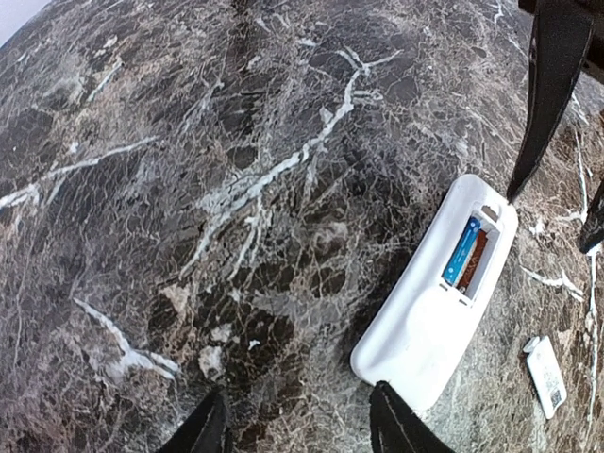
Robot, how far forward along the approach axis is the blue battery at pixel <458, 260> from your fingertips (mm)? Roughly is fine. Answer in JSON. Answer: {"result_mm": 68}
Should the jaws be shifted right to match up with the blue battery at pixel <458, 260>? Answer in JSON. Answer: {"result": true}
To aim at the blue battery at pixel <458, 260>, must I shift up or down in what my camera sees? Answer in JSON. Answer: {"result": "up"}
